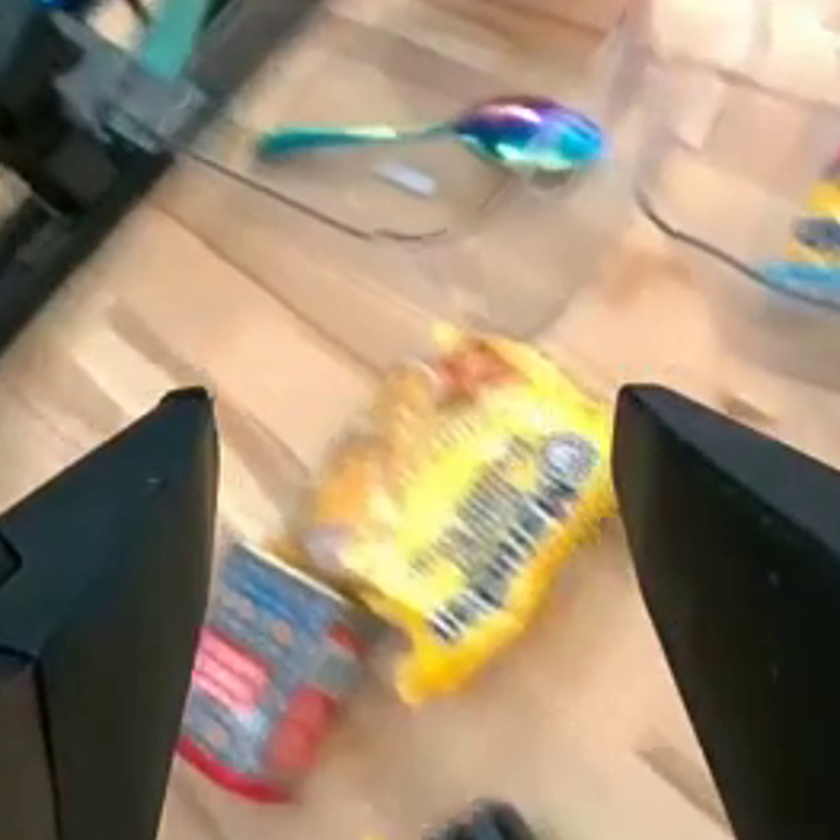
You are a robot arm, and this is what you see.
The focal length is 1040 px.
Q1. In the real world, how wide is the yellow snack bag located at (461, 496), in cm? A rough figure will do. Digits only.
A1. 10

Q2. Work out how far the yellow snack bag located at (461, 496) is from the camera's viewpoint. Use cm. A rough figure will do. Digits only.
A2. 39

